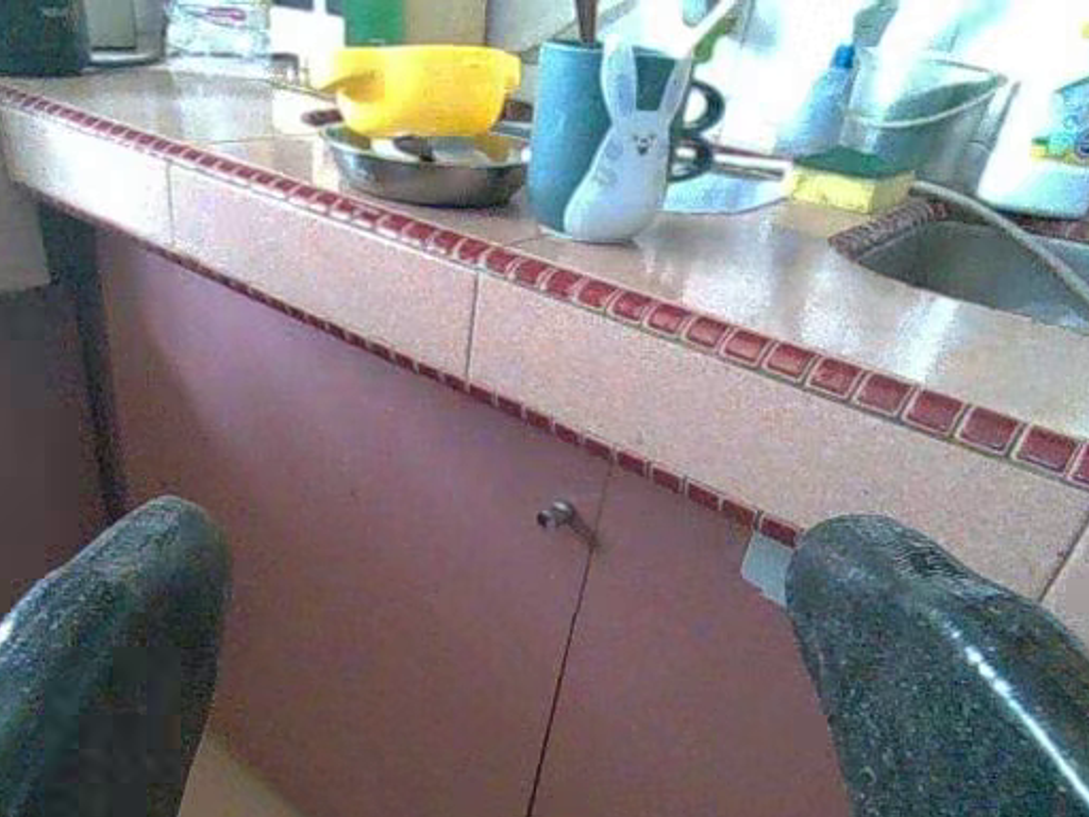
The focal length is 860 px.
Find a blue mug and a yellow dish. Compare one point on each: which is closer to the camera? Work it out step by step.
Blue mug: at (611, 126), depth ≈ 42.8 cm
Yellow dish: at (394, 90), depth ≈ 49.4 cm
Comparison: 42.8 < 49.4
Closer to the camera: blue mug
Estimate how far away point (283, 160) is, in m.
0.588
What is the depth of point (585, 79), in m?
0.420
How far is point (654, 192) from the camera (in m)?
0.455
